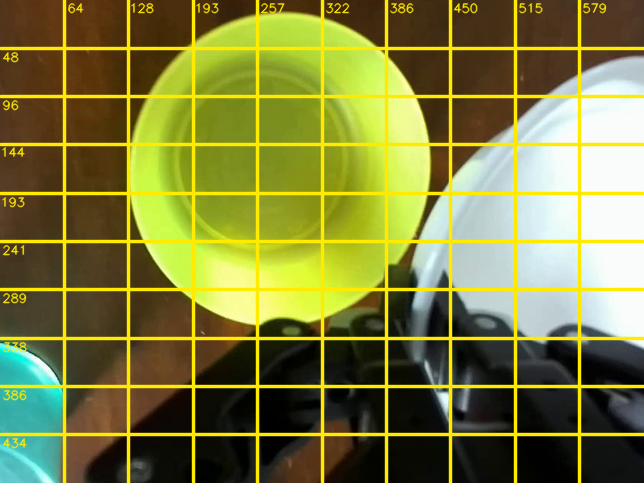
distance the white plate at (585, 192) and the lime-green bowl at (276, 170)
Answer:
My estimate is 0.130 m.
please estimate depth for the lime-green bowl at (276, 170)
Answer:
I'd say 0.258 m.
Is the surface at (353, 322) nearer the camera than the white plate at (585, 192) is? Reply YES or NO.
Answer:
YES
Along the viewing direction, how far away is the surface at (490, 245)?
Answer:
Its depth is about 0.193 m.
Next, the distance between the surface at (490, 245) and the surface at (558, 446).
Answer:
It comes to 0.115 m.
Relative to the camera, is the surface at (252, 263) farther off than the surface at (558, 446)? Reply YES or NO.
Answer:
YES
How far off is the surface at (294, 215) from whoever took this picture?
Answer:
Around 0.266 m.
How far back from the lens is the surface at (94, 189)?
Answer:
I'd estimate 0.236 m.
